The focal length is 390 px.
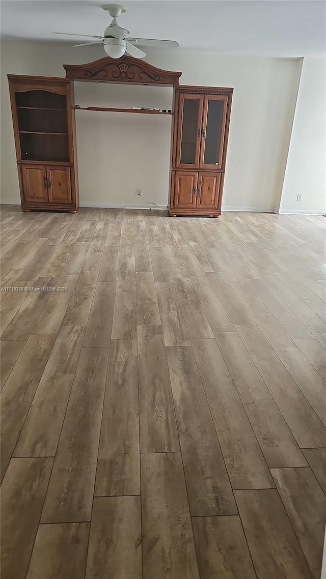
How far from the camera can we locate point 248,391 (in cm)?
212

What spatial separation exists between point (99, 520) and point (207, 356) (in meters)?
1.24

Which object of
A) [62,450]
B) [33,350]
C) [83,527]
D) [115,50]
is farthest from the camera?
[115,50]

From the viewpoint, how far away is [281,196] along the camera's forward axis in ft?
22.5

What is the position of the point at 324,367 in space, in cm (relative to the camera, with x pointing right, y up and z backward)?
(99, -48, -238)

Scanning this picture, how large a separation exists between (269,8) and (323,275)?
268 centimetres

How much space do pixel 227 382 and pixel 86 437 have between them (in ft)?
2.80

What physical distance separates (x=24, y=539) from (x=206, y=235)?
4.38 metres

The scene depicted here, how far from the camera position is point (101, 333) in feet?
8.66

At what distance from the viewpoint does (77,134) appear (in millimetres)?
6227

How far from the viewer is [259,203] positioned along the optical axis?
23.0 feet

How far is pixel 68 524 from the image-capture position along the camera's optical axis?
1358 millimetres

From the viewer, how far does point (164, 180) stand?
6.62 meters

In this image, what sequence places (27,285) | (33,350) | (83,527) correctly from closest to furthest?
(83,527)
(33,350)
(27,285)

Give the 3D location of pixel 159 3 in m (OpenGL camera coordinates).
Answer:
(-0.04, 2.75, -3.72)

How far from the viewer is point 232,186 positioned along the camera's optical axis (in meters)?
6.82

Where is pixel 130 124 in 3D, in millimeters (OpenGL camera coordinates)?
(-530, 2665, -6242)

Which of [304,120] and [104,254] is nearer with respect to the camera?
[104,254]

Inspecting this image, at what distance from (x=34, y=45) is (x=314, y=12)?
4038mm

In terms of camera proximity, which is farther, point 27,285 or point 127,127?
point 127,127

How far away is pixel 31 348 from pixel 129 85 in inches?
200

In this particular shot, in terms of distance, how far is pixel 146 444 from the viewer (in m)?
1.73
